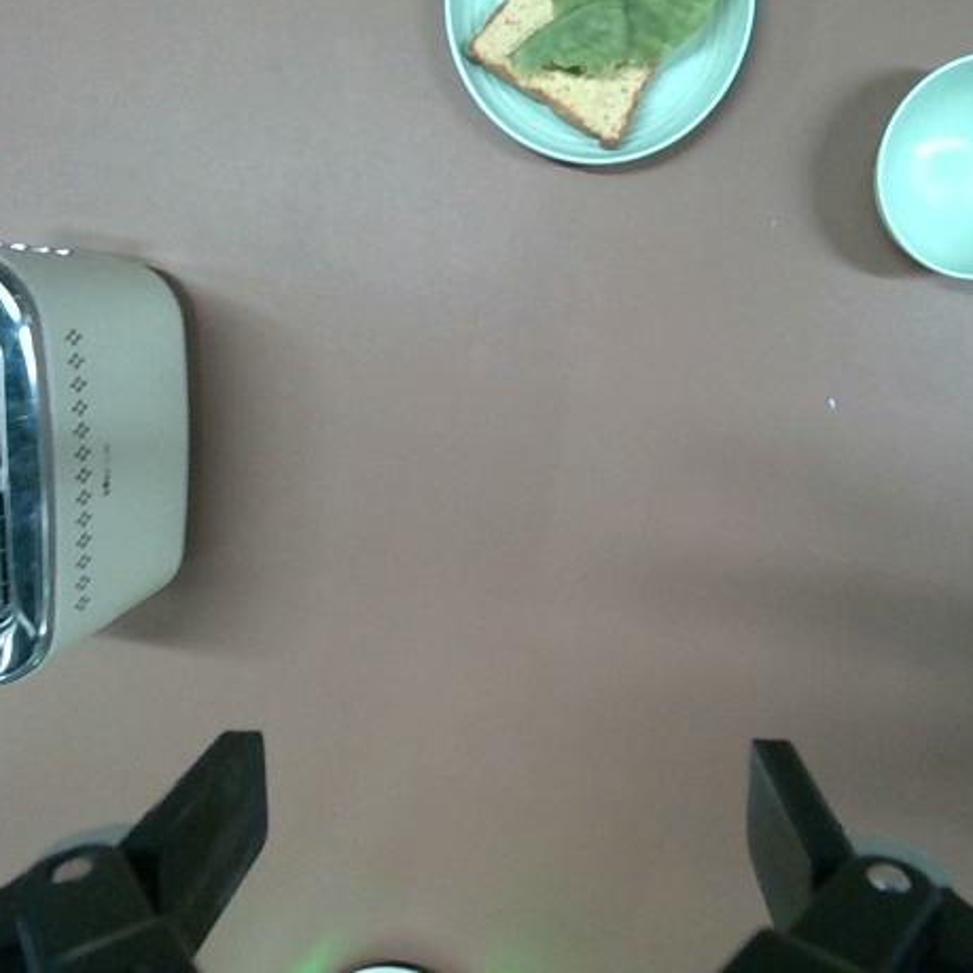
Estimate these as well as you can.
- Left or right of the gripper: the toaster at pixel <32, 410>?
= left
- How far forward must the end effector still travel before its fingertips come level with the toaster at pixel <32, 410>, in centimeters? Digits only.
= 27.7
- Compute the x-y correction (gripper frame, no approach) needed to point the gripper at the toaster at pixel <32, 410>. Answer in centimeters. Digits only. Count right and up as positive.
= [-27.1, 7.2]
